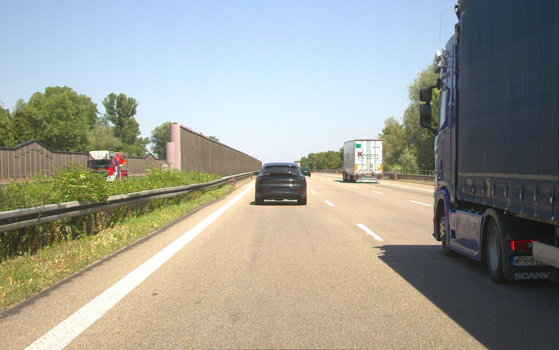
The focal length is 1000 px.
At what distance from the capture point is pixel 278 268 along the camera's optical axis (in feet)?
48.6

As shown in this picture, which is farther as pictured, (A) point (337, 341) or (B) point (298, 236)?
(B) point (298, 236)

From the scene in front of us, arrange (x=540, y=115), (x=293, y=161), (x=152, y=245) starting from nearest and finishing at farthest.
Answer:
1. (x=540, y=115)
2. (x=152, y=245)
3. (x=293, y=161)

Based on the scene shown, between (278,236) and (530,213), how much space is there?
33.6ft

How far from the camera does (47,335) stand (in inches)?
349

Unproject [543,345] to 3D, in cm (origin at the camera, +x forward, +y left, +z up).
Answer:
(851, -227, -147)

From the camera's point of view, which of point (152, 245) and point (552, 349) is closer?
point (552, 349)

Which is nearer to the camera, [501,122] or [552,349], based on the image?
[552,349]

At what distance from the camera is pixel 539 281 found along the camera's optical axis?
1097 centimetres

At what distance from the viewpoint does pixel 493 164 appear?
13.1 meters

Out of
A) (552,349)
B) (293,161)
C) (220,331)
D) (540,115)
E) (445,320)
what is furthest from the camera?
(293,161)

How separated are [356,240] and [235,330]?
11.4 metres

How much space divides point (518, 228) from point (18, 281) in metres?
6.23

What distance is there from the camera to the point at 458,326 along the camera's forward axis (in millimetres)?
9565

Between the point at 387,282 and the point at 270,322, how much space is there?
372 centimetres

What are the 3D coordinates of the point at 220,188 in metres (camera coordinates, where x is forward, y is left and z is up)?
(49.20, 2.82, -0.83)

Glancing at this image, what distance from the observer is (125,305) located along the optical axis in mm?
10724

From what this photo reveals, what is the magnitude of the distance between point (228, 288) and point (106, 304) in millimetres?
2009

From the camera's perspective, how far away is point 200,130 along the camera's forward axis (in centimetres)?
5556

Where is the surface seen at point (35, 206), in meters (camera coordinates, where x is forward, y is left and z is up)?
(15.65, 3.81, -0.54)

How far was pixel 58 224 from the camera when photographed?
18356 millimetres

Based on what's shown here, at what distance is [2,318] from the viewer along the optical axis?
9.87 meters

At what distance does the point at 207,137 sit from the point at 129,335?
51703 millimetres
